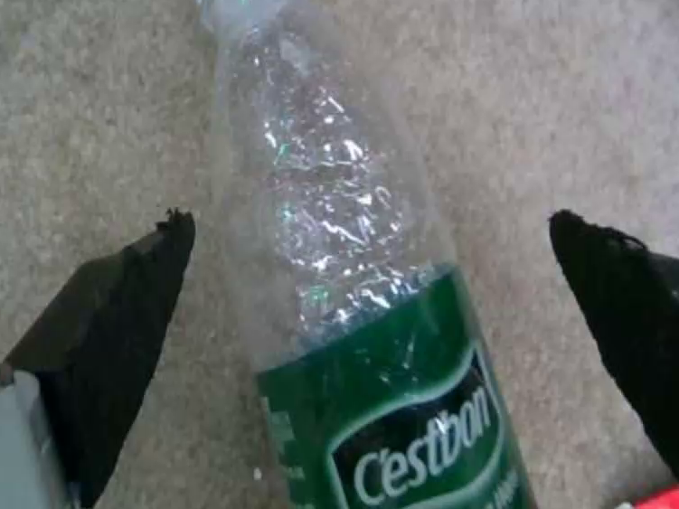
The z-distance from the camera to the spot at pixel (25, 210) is 4.9 inches.
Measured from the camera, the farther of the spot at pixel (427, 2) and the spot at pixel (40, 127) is the spot at pixel (427, 2).
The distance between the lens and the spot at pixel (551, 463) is 7.0 inches.
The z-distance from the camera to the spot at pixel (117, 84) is 5.3 inches.
